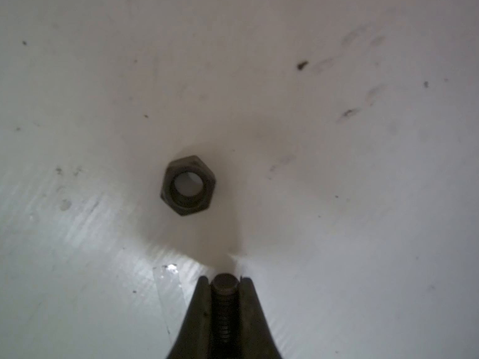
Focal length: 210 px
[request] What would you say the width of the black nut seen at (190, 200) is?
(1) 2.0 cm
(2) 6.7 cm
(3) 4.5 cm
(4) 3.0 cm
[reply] 1
